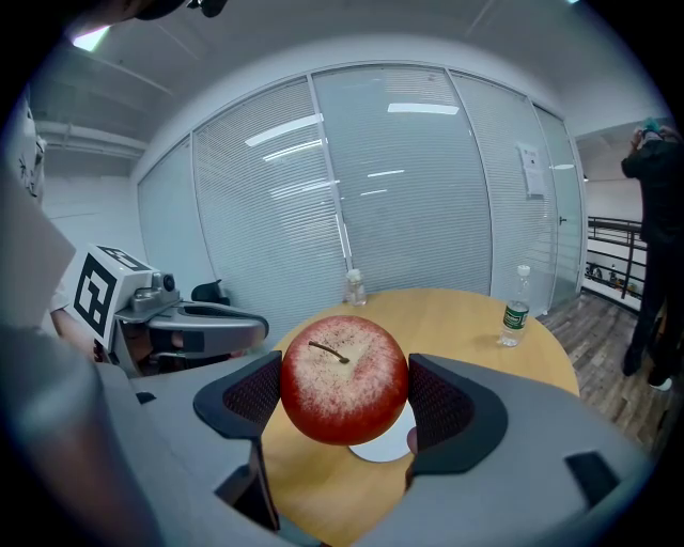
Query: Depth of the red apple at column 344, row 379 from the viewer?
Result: 6.2 cm
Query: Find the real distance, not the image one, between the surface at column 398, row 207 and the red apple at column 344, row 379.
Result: 99.7 cm
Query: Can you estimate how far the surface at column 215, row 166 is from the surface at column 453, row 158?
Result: 163.7 cm
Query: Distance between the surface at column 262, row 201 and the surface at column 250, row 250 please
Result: 33.3 cm
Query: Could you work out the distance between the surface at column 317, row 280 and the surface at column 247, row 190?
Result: 76.0 cm
